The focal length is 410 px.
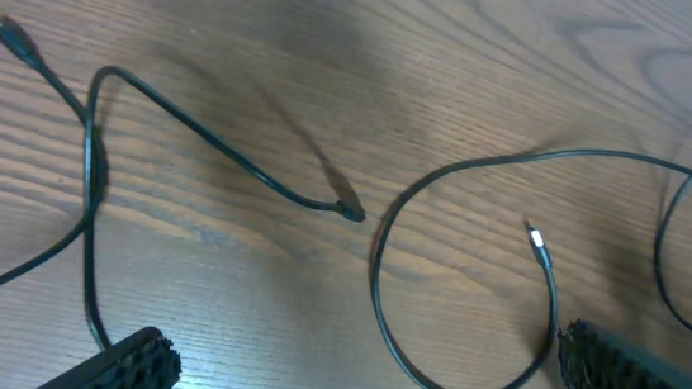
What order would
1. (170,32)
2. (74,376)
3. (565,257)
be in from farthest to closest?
1. (565,257)
2. (170,32)
3. (74,376)

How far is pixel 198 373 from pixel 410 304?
14.7 cm

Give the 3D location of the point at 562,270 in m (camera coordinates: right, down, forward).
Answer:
(0.182, 0.064, 0.335)

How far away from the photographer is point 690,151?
1.284 feet

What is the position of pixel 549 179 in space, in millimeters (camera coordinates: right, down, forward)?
(173, -13, 342)

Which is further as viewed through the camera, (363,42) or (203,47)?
(363,42)

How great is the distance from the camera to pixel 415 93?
1.042 feet

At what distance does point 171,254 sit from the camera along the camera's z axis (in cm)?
26.0

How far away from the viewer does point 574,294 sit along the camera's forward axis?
0.335 m

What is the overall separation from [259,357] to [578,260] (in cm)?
27.0

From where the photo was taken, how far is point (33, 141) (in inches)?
9.74

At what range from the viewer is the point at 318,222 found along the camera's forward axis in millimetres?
287

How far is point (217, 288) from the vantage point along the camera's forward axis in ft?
0.867

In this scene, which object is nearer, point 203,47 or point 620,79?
point 203,47

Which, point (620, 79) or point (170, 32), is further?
point (620, 79)

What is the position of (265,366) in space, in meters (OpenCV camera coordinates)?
(-0.052, 0.112, 0.266)

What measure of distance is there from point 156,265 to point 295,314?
92 mm

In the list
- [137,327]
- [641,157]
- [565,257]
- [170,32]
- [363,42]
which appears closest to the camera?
[137,327]

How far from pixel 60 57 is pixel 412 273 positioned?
26.6 centimetres

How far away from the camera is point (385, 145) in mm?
306

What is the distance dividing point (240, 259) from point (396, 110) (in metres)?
0.155

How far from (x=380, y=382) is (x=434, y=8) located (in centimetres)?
29.0

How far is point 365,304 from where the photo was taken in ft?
0.944
